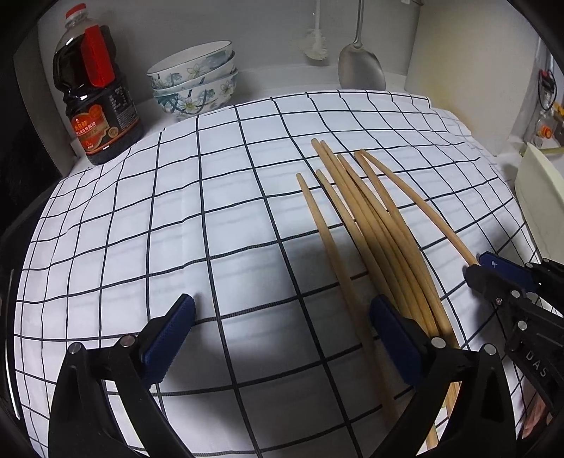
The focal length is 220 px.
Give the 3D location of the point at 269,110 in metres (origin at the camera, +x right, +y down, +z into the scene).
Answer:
(-0.014, -0.146, 0.221)

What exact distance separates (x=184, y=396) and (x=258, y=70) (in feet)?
1.38

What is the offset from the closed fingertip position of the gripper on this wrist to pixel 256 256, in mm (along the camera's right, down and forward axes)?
(-16, -22, 3)

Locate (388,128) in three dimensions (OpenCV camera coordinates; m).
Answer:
(0.137, -0.138, 0.230)

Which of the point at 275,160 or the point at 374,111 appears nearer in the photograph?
the point at 275,160

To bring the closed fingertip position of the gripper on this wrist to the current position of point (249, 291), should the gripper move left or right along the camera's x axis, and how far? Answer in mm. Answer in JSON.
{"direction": "left", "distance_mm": 18}

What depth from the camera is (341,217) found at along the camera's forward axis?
0.15m

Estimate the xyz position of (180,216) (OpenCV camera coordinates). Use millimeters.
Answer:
(-78, -15, 153)

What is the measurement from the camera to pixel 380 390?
0.09m

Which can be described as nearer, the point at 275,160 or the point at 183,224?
the point at 183,224

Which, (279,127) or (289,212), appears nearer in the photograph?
(289,212)

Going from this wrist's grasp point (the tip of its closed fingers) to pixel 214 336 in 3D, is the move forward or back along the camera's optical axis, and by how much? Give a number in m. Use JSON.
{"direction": "back", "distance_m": 0.026}

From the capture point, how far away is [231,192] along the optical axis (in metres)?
0.16

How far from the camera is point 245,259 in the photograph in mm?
132

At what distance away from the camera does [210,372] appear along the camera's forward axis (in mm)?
92

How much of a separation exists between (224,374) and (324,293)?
0.237ft

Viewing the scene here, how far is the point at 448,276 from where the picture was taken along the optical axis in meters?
0.12

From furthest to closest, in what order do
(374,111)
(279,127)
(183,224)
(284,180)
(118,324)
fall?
(374,111)
(279,127)
(284,180)
(183,224)
(118,324)

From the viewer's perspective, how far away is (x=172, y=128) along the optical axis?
0.21 meters

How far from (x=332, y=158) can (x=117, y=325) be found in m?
0.22

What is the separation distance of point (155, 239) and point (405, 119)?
1.123ft

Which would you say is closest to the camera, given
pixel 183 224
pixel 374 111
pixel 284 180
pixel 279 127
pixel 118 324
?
pixel 118 324

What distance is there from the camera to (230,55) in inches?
7.45

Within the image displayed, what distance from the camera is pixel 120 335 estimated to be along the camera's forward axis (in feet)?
0.33

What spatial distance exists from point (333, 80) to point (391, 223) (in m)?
0.34

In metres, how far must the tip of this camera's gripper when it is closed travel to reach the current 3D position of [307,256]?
0.03

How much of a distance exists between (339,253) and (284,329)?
0.190 ft
